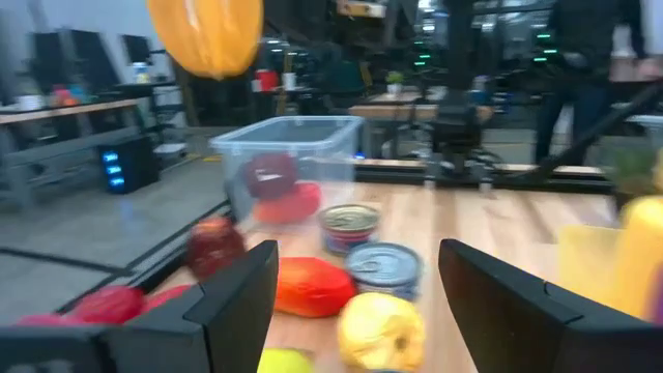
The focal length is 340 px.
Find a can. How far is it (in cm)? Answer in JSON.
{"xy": [383, 264], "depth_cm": 38.0}
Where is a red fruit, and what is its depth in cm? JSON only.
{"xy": [111, 306], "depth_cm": 29.7}
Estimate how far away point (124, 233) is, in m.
2.47
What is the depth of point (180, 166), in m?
4.16
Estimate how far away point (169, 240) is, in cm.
233.5
